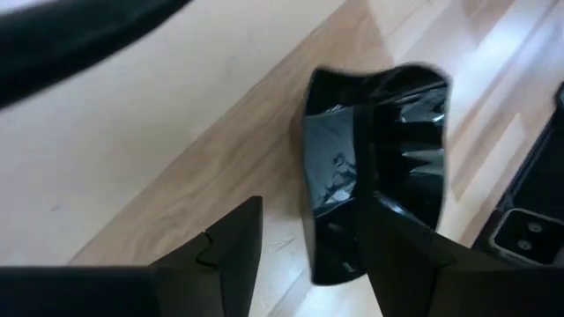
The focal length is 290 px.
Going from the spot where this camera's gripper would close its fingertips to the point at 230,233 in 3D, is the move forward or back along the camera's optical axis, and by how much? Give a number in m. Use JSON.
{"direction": "back", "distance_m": 0.036}

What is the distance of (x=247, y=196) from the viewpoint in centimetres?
13.3

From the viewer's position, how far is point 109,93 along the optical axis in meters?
0.100

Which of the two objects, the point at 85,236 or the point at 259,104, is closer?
the point at 85,236

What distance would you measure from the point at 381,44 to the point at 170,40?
0.113 metres

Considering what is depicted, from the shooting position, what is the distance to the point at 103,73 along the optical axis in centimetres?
9.8

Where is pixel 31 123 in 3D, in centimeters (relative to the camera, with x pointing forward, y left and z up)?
(9.0, 8.1, 1.2)

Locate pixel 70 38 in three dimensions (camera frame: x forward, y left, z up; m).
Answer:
(0.091, 0.069, 0.040)

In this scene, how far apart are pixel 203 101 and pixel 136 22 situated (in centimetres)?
3.5

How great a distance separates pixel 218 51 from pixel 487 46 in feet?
0.697

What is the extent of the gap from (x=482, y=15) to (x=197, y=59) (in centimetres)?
21.2

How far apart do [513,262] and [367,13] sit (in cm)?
22.7

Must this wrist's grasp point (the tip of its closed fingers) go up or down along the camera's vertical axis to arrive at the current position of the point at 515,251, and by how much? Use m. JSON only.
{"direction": "down", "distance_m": 0.055}

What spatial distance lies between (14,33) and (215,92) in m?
0.063

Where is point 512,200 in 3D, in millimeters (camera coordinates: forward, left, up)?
(270, -219, -37)

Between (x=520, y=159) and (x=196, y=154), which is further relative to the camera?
(x=520, y=159)

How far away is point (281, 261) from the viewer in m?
0.150

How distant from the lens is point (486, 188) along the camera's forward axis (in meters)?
0.253

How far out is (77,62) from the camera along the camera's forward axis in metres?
0.093

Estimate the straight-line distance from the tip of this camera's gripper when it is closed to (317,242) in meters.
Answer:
0.013

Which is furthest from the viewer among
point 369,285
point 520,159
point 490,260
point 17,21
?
point 520,159

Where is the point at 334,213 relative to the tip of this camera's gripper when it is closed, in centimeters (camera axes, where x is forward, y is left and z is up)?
(0.4, -1.0, -0.2)

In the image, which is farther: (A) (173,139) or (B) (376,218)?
(A) (173,139)

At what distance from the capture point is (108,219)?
106mm

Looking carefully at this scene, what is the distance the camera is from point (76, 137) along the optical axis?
9.7 centimetres

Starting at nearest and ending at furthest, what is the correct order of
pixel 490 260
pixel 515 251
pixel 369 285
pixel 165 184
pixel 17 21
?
pixel 490 260
pixel 17 21
pixel 165 184
pixel 369 285
pixel 515 251

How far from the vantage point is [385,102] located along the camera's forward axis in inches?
5.20
